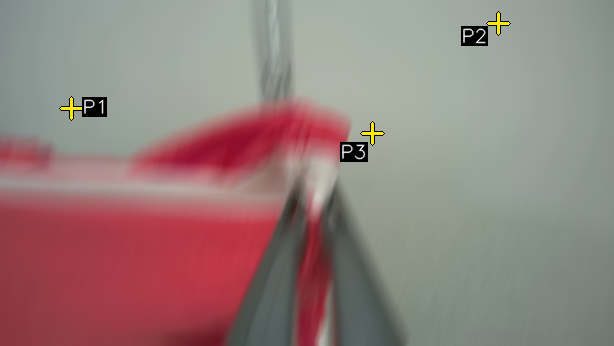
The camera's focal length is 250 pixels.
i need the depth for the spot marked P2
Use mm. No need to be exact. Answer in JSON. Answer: {"answer_mm": 448}
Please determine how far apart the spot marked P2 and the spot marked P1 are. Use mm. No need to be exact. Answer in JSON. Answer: {"answer_mm": 1062}
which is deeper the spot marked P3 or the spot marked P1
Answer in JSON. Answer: {"answer": "spot marked P1"}
